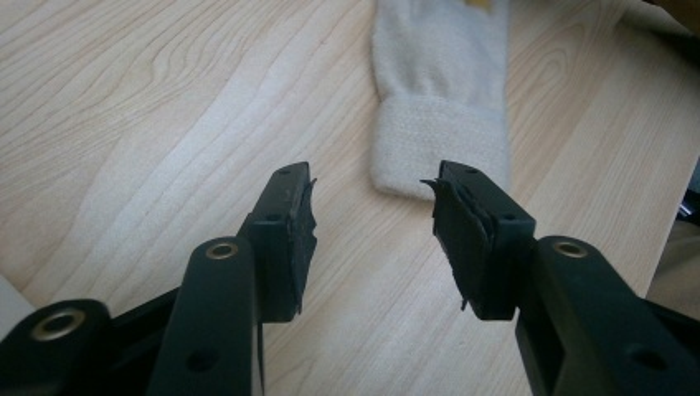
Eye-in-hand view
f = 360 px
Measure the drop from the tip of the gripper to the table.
approximately 7.1 cm

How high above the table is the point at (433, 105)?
approximately 1.8 cm

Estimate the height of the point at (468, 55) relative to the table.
approximately 1.5 cm

